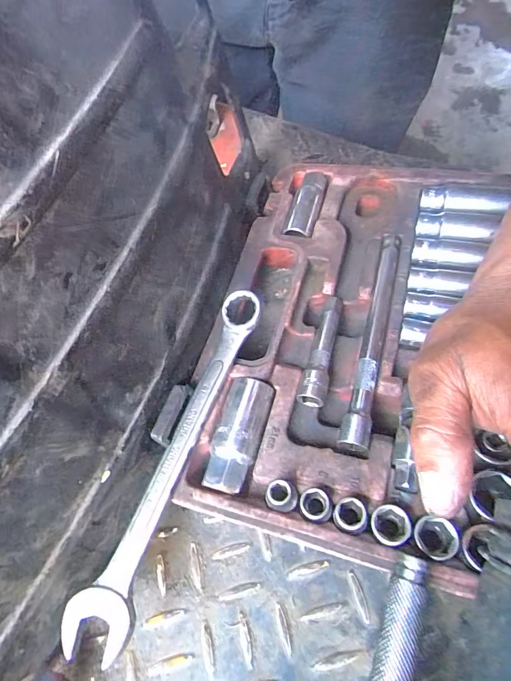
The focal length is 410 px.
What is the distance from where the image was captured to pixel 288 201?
0.32 meters

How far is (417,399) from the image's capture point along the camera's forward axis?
0.591ft

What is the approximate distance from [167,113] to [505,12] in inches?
92.23

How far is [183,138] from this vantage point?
0.735ft

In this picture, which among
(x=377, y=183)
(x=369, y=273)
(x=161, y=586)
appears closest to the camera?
(x=161, y=586)

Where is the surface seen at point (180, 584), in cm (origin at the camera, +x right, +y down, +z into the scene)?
(-4.1, 13.4, 22.4)

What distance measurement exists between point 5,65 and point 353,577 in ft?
0.85

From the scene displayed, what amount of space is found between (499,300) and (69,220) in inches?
7.68

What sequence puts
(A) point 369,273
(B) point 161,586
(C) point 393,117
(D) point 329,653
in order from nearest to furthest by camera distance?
(D) point 329,653 → (B) point 161,586 → (A) point 369,273 → (C) point 393,117

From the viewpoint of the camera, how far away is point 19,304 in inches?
5.84

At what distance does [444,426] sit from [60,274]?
0.17m

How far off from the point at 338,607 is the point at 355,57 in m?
0.49

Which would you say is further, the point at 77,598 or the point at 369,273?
the point at 369,273

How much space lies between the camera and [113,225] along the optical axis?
0.18 meters

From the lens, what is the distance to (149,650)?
21.1cm

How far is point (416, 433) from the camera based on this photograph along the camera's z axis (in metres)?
0.17

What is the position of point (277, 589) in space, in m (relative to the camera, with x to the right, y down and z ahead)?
(0.012, 0.131, 0.216)

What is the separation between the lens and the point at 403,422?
221mm

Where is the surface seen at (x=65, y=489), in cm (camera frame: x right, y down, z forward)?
(-8.6, 6.8, 18.6)

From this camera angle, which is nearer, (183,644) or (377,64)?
(183,644)

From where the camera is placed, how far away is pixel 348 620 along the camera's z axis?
20.2 cm

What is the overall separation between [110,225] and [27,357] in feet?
0.22

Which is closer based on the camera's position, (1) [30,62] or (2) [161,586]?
(1) [30,62]
